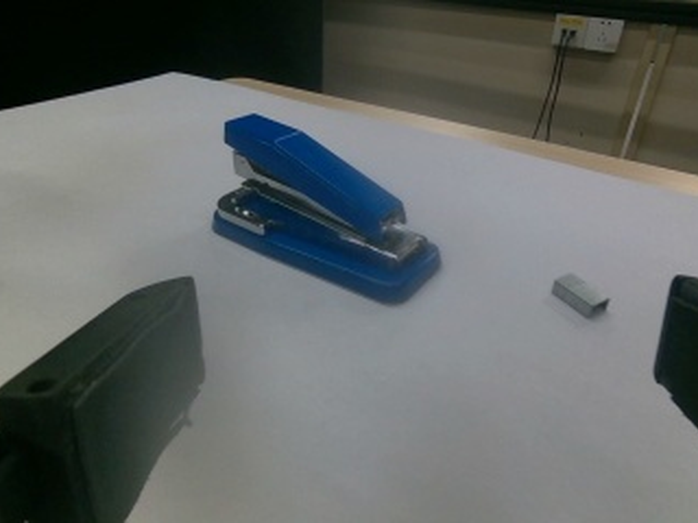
<question>Checking: how far is the point at x=616, y=116 from my camera right now? (in mm)</question>
<answer>~1271 mm</answer>
<question>what is distance of the point at x=306, y=428 to the camera
(in mm)</question>
<answer>~171 mm</answer>
<question>The point at x=376, y=31 farther than the point at x=603, y=184 by? (in mm)</question>
<answer>~1189 mm</answer>
<question>what depth is the point at x=537, y=273 at
(in mm)</question>
<answer>~245 mm</answer>
<question>Say how far the point at x=603, y=184 is from the point at x=616, y=116. (in mm)</question>
<answer>~1149 mm</answer>
<question>Which is nearer in depth, the point at x=561, y=199 or the point at x=182, y=35?</question>
<answer>The point at x=561, y=199</answer>
